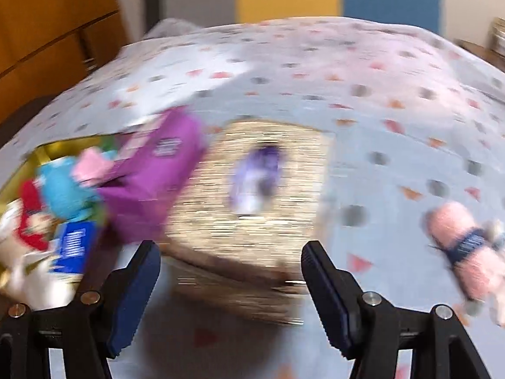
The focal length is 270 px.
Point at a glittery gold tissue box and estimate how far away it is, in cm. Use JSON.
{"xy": [241, 264], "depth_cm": 16.2}
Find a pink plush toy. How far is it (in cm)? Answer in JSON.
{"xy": [454, 218], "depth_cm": 21.7}
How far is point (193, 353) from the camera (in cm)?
20.1
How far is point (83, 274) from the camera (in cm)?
21.5
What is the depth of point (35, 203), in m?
0.28
